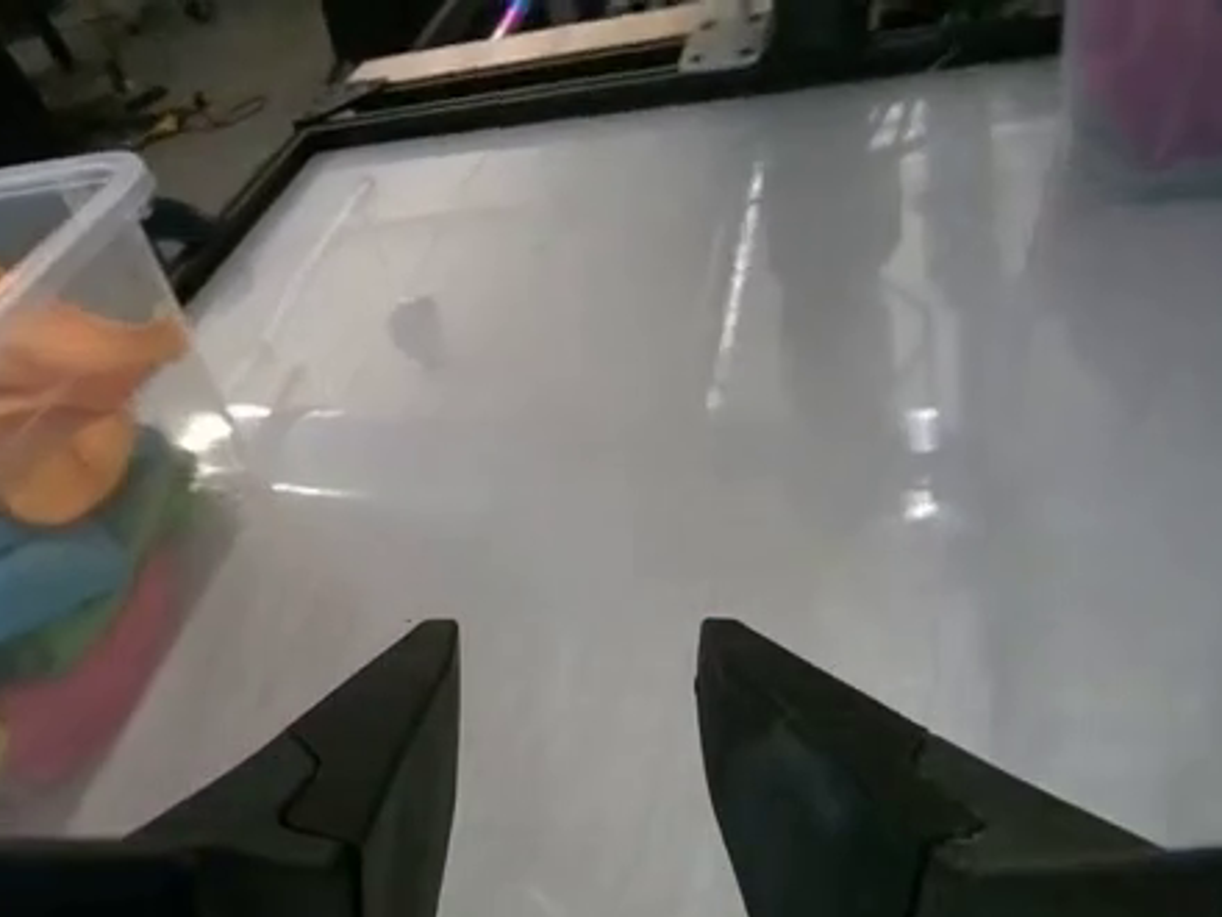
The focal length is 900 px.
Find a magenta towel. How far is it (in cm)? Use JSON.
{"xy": [65, 712], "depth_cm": 31.5}
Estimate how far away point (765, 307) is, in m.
0.417
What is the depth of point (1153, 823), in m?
0.229
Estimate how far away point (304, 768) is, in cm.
6.7
